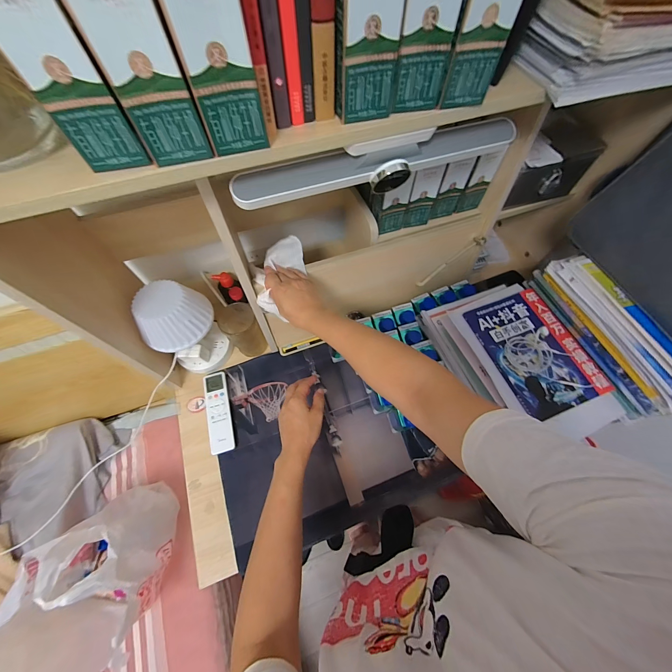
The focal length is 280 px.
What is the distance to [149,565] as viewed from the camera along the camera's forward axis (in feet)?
2.091

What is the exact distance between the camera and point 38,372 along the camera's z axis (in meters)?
0.709

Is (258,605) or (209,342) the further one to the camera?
(209,342)

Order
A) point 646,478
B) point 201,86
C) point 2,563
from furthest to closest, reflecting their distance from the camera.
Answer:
point 2,563 > point 201,86 > point 646,478

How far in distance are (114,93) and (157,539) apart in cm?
87.3

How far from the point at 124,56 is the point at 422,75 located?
0.882 feet

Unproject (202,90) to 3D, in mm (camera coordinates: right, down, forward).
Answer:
(-112, -206, 238)

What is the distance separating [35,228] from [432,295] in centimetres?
68.5

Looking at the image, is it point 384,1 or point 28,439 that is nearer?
point 384,1

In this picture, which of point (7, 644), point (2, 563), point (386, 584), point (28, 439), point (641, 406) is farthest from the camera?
point (28, 439)

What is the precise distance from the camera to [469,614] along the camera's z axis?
213 mm

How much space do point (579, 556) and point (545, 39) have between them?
51.1cm

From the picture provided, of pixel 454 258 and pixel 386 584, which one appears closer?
pixel 386 584

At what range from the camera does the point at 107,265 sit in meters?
0.518

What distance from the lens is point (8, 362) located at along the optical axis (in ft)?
2.162

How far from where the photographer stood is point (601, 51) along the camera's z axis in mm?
299

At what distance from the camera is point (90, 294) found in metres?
0.450

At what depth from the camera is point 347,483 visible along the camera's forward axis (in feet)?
1.894

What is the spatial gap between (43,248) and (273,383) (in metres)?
0.443

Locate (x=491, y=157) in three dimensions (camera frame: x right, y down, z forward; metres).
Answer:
(0.278, -0.318, 0.507)

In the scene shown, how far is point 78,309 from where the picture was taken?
0.411 meters

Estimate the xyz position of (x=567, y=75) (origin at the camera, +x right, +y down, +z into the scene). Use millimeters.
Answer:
(268, -301, 328)

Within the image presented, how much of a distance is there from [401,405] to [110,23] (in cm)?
40.4
